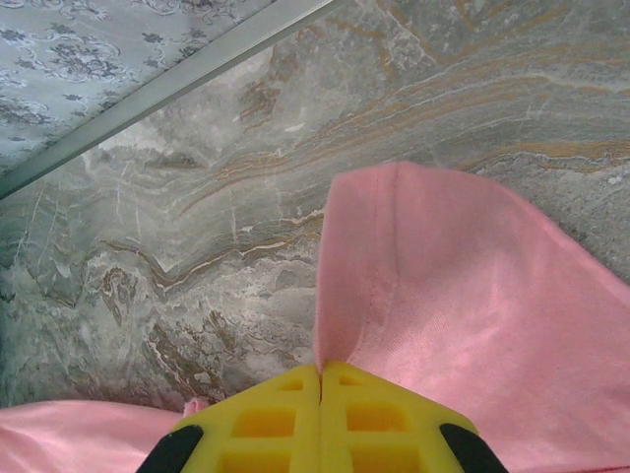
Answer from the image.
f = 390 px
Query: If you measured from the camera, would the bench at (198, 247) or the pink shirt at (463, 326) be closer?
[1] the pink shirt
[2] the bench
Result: [1] the pink shirt
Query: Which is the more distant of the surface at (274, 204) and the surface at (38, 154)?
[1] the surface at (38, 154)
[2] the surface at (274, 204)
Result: [1] the surface at (38, 154)
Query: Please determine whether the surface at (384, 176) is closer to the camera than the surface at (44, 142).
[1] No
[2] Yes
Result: [2] Yes
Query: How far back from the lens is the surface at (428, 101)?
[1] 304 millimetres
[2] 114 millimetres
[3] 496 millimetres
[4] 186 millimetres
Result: [4] 186 millimetres
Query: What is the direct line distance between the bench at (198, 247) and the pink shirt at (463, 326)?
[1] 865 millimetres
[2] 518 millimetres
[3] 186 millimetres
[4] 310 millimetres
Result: [3] 186 millimetres
